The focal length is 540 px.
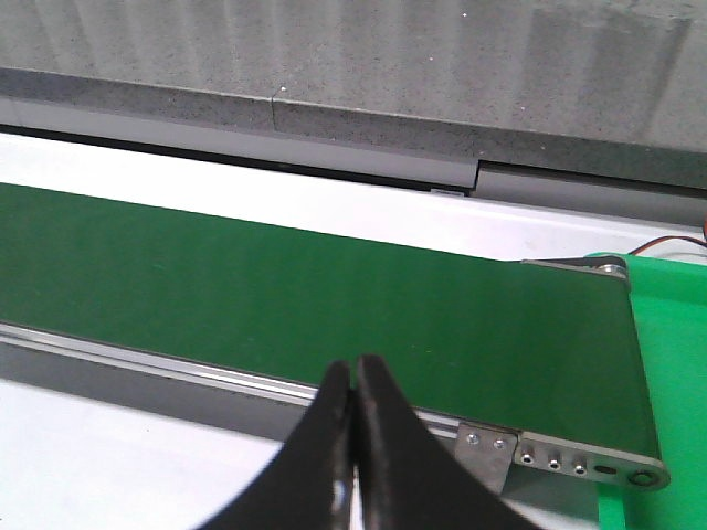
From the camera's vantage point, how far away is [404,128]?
0.571 meters

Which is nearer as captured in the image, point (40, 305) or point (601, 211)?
point (40, 305)

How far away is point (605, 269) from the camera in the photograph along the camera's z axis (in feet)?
1.384

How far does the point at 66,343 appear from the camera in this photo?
37.4cm

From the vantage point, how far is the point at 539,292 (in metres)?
0.402

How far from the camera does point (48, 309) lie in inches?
15.25

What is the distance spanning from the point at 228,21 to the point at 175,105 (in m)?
0.228

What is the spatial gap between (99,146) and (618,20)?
2.456 ft

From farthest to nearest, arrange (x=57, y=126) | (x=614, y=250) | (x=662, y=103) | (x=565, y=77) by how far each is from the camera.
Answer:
1. (x=57, y=126)
2. (x=565, y=77)
3. (x=662, y=103)
4. (x=614, y=250)

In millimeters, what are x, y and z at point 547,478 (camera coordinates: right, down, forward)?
(127, 146, 353)

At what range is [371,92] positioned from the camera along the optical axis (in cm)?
60.5

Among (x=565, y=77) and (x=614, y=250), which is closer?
(x=614, y=250)

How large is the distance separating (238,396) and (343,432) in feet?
0.972

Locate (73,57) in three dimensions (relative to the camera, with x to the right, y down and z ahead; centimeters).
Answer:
(-34.2, -24.1, 68.0)

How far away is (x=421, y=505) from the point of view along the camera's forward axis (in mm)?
64

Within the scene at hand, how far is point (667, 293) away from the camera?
486 mm

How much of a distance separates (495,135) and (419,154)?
3.48 inches

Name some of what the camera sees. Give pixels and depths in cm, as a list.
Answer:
- green tray [675, 364]: 43.8 cm
- belt [331, 297]: 39.7 cm
